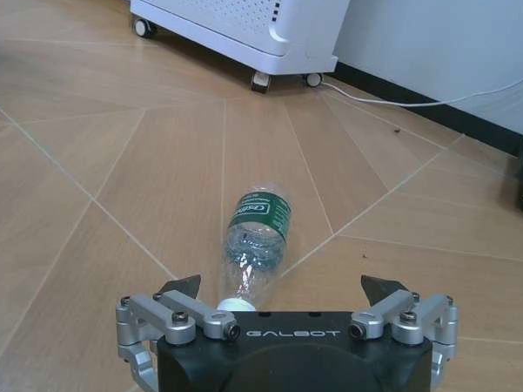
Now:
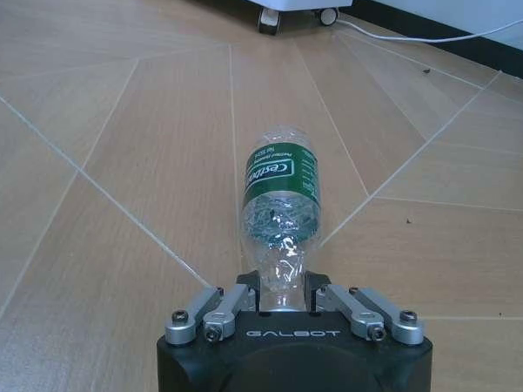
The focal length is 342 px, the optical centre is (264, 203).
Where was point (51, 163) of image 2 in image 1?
[70, 192]
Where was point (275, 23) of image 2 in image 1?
[266, 83]
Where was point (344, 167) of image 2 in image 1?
[314, 209]
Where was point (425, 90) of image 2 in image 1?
[394, 147]
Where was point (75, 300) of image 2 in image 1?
[86, 300]
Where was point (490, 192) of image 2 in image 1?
[439, 236]
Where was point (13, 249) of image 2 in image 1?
[38, 258]
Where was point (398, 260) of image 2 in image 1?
[352, 286]
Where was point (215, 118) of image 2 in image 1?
[208, 162]
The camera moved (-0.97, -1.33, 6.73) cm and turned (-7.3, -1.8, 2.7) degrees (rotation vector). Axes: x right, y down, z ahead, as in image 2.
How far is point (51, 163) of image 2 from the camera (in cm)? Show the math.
Same point in image 1: (70, 192)
Lens distortion: small
With the camera's turn undone = (70, 192) rotated by (7.3, 1.8, -2.7) degrees = (81, 157)
Shift in x = 81 - 51 = 30 px
Pixels from centre = 81 - 264 = -183 px
Depth = (focal length * move right - pixels from centre * move ahead) / shift = (342 * (-0.97) - (-183) * 6.73) / 30 = (-331.74 - (-1231.59)) / 30 = 899.85 / 30 = 30.0 cm
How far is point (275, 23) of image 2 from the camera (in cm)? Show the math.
Same point in image 1: (266, 83)
Lens distortion: small
With the camera's turn undone = (266, 83) rotated by (7.3, 1.8, -2.7) degrees = (270, 31)
Shift in y = 31 - 23 = 8 px, too small to triangulate
Estimated depth: about 71.7 cm
